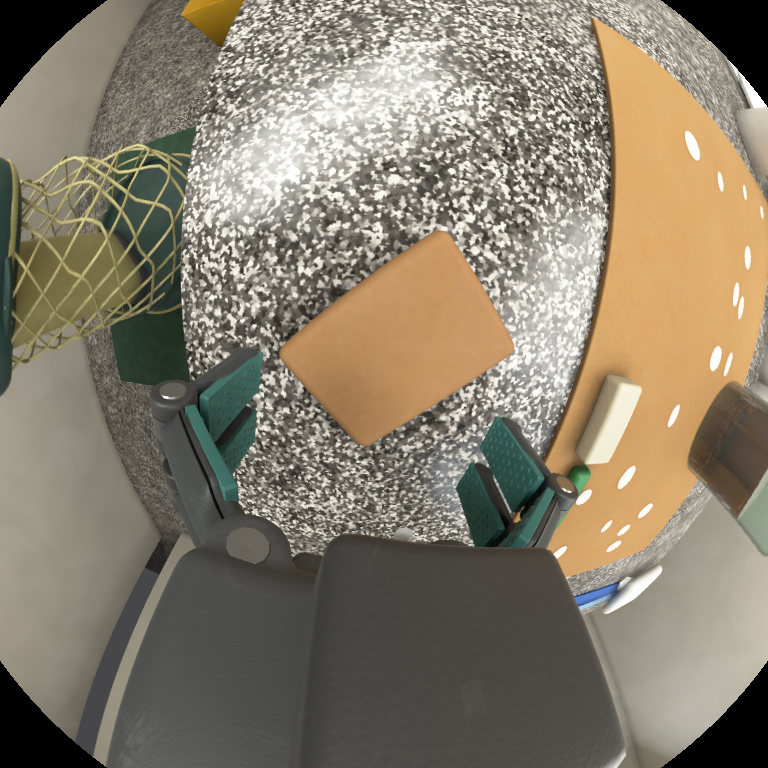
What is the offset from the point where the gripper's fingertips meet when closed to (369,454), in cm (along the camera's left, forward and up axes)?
(0.7, 11.7, -4.1)

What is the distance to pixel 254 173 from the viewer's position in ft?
0.499

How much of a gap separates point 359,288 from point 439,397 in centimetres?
9.1

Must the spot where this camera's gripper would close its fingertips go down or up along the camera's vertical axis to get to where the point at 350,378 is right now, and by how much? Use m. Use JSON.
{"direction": "up", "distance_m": 0.026}

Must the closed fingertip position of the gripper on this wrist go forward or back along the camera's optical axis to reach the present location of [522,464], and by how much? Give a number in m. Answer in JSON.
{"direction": "back", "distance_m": 0.032}

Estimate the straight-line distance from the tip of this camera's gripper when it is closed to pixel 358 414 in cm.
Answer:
6.8

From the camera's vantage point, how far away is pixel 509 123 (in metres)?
0.135

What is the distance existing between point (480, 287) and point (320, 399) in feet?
0.431

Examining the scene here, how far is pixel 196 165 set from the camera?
14.3cm

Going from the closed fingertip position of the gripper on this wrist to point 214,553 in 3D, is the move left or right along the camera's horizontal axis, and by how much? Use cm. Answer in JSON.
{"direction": "left", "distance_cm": 2.2}

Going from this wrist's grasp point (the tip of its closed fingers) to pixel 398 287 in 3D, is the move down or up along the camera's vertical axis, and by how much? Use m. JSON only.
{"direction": "up", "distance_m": 0.081}

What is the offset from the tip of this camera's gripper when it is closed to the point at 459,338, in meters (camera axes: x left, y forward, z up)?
(-0.055, 0.045, 0.052)

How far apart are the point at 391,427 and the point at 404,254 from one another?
0.120 metres

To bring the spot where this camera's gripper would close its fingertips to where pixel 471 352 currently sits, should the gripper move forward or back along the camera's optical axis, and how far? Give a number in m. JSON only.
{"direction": "forward", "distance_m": 0.049}

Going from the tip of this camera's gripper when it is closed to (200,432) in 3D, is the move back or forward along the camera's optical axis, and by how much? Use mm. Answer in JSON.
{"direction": "back", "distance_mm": 72}

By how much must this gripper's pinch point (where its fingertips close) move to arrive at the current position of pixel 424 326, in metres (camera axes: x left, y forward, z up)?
(-0.032, 0.042, 0.059)

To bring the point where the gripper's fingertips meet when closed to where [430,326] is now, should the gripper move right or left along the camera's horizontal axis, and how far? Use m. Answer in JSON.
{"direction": "right", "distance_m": 0.035}

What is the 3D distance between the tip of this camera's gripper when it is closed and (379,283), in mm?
88

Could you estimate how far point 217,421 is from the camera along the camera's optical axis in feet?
0.279

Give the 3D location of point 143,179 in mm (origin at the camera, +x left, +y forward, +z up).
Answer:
(751, 495, 639)
